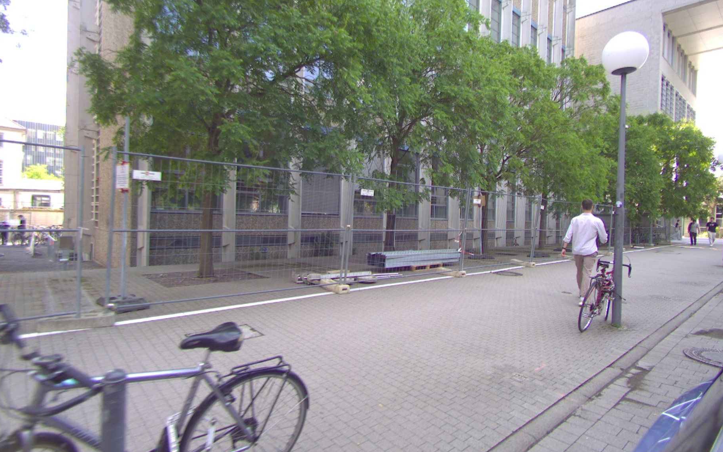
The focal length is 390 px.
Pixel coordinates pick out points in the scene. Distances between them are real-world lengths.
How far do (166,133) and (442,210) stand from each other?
62.5 feet

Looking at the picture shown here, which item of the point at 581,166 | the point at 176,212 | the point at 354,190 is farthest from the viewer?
the point at 581,166

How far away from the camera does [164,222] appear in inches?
500

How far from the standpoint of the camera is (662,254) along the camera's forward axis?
16.6 m

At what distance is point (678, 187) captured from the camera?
23.8 m

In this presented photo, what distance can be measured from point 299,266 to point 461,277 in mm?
4068

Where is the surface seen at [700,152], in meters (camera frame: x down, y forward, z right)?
(-3.94, 21.86, 18.82)

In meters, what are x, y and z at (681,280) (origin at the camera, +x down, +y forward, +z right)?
(1.27, 9.59, 7.77)

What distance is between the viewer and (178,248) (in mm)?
13022

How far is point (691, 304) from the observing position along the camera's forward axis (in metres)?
7.07

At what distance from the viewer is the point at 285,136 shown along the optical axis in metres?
8.50

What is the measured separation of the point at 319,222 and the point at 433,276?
8.73 metres

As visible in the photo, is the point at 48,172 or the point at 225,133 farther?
the point at 225,133

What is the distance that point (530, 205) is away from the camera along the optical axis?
3008 centimetres

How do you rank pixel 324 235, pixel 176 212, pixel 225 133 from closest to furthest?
pixel 225 133
pixel 176 212
pixel 324 235

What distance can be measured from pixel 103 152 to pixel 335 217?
36.1ft

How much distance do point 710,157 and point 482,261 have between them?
19.4m

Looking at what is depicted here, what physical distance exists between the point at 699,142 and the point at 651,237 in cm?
609

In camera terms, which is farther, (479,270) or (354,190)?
(479,270)

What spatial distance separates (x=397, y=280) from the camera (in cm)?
814

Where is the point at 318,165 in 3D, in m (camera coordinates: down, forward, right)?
(-1.08, 7.26, -0.79)

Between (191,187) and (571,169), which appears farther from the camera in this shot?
(191,187)

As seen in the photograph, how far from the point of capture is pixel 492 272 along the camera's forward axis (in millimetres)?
9792
